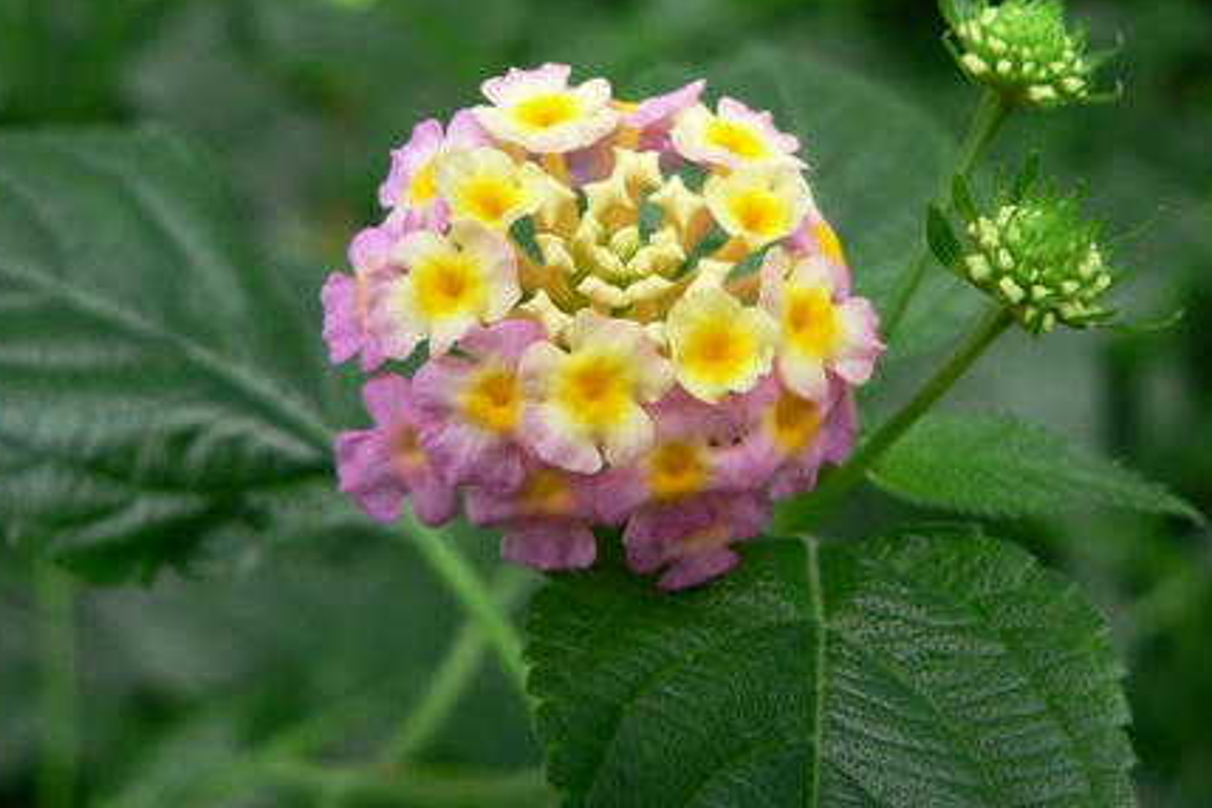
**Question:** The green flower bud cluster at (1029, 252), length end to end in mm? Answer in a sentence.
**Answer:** The estimated length of the green flower bud cluster at (1029, 252) is 12 millimetres.

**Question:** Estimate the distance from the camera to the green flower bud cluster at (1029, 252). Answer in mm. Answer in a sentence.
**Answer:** Along the camera's viewing axis, the green flower bud cluster at (1029, 252) is 134 millimetres out.

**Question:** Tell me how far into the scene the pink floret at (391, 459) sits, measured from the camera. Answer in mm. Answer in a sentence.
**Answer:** In camera coordinates, the pink floret at (391, 459) has a depth of 141 millimetres.

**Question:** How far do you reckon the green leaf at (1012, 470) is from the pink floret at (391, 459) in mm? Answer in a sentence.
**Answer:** Between the green leaf at (1012, 470) and the pink floret at (391, 459), the distance is 35 millimetres.

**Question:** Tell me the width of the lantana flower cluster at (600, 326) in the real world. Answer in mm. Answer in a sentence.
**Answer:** The width across the lantana flower cluster at (600, 326) works out to 30 millimetres.

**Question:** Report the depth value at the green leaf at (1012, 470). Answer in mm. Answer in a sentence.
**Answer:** The photo places the green leaf at (1012, 470) at a depth of 146 millimetres.

